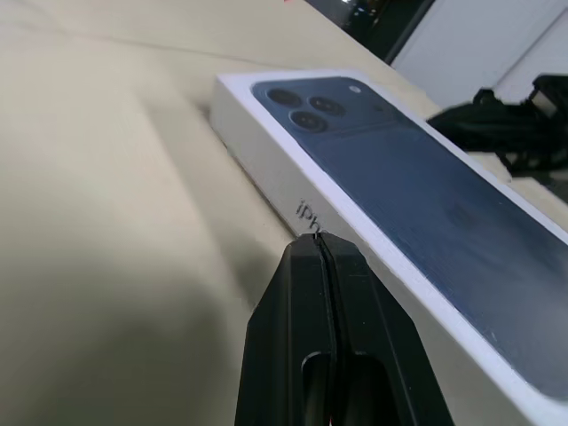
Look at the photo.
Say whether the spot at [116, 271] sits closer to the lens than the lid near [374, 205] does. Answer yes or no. yes
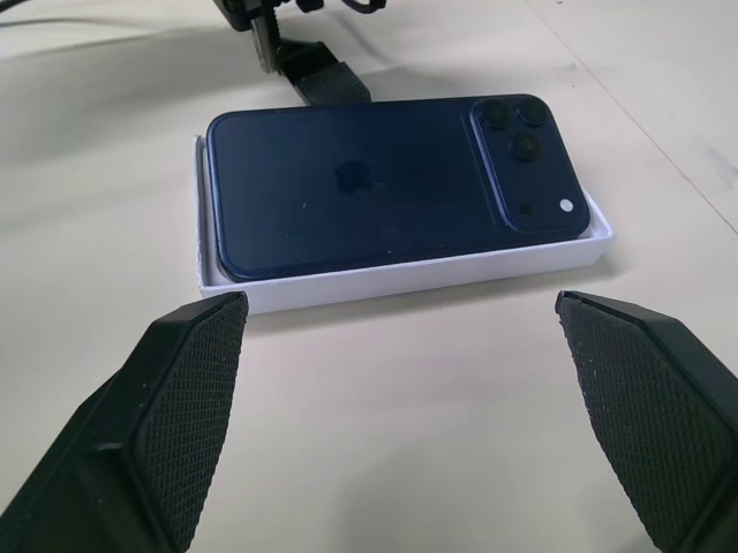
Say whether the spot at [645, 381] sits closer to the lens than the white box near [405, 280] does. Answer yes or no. yes
